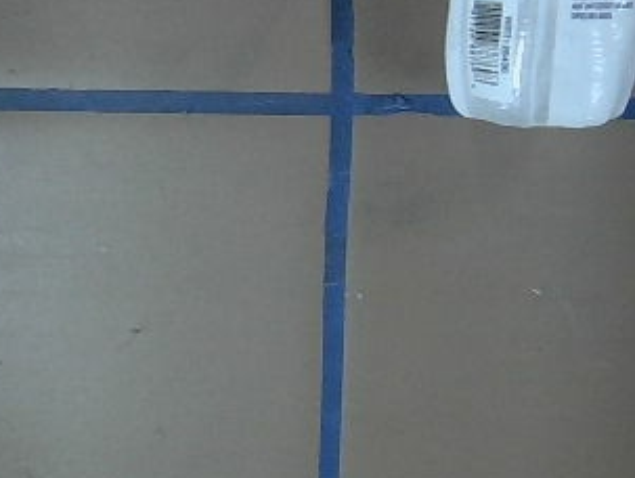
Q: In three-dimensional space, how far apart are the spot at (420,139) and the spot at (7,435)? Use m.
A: 0.244 m
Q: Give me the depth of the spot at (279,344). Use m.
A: 0.464 m
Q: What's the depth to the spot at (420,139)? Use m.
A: 0.438 m
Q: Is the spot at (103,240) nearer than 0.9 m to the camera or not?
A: Yes
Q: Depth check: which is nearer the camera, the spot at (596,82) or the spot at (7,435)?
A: The spot at (596,82)
